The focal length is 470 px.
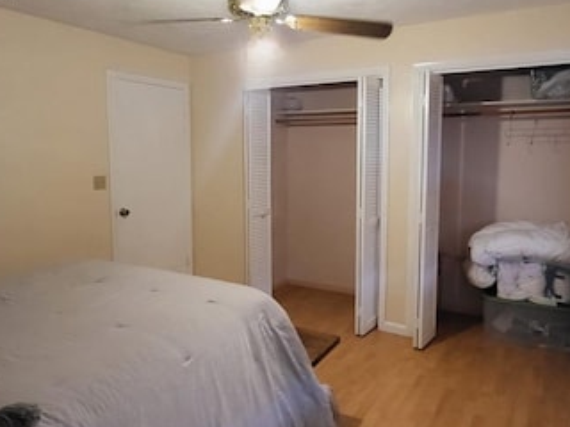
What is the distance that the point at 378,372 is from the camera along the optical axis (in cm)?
297

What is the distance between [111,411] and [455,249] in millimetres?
3341

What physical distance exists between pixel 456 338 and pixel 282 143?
250 centimetres

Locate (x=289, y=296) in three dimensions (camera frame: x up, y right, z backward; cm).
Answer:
(-81, 5, -464)

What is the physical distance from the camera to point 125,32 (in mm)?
3403

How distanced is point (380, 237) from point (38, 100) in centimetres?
258

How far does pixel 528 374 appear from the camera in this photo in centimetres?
291

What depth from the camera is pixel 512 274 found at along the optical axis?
3307 mm

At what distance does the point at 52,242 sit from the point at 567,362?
140 inches

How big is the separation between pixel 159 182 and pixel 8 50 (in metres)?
1.51

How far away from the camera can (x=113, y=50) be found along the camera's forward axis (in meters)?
3.51

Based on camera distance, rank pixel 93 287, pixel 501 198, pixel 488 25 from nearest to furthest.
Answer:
pixel 93 287 < pixel 488 25 < pixel 501 198

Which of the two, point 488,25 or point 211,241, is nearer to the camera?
point 488,25

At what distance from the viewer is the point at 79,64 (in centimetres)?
329

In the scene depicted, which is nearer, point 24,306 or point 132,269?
point 24,306

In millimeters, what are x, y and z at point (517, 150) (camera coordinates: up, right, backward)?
(497, 1813, -3598)

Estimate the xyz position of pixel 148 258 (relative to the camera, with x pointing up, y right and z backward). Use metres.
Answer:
(-0.38, -1.16, -4.01)

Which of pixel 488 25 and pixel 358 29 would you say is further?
pixel 488 25

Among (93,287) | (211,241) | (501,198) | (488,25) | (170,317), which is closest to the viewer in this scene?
(170,317)

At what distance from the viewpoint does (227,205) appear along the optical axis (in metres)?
4.25

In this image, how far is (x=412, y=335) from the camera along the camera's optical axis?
345 centimetres

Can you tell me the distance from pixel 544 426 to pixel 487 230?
1.40 metres

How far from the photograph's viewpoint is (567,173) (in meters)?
3.43
